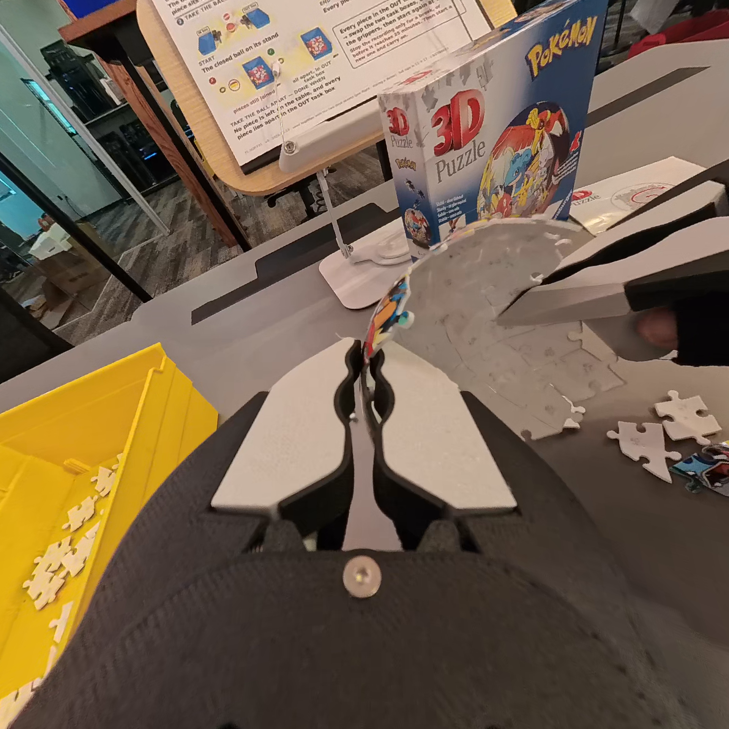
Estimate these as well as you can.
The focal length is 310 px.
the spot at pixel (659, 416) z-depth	210 millimeters
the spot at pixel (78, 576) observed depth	270 millimeters
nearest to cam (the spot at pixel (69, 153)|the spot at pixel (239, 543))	the spot at pixel (239, 543)
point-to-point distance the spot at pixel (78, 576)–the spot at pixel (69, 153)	6313 millimeters
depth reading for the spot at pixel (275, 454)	74 millimeters
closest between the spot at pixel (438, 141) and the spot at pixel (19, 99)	the spot at pixel (438, 141)
